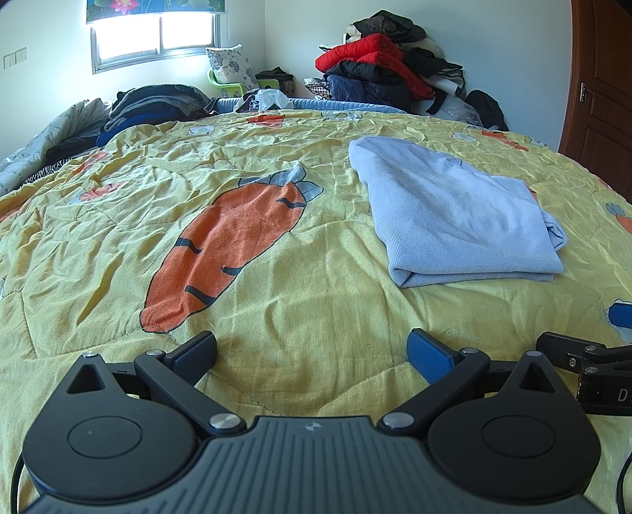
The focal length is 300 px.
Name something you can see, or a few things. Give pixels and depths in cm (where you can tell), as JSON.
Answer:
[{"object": "yellow carrot-print bedspread", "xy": [277, 301], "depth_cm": 16.8}, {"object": "brown door", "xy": [604, 99]}, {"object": "light blue garment", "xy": [454, 210], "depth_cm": 22.0}, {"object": "patterned pillow", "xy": [231, 69], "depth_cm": 176.9}]

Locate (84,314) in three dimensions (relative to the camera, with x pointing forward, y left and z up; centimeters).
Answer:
(15.1, 15.1, -3.4)

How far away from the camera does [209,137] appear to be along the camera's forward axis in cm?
49.8

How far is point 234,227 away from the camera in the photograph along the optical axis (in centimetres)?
23.1

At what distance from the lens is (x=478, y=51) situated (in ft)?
4.55

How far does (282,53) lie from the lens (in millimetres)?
2248

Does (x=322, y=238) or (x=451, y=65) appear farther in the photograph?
(x=451, y=65)

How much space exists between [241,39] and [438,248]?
2.84 meters

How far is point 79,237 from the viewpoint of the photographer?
0.730 feet

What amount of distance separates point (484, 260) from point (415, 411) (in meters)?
0.14

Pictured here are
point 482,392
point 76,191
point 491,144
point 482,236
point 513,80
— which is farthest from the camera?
point 513,80

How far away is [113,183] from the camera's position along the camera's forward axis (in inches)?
13.56

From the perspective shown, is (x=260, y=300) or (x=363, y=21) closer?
(x=260, y=300)

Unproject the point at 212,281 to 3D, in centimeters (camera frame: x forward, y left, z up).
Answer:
(18.0, 6.3, -1.2)

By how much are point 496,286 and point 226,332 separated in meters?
0.17

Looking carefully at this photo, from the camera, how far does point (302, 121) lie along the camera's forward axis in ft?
1.91

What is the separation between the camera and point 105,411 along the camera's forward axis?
0.05m

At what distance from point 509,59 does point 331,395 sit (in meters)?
2.26
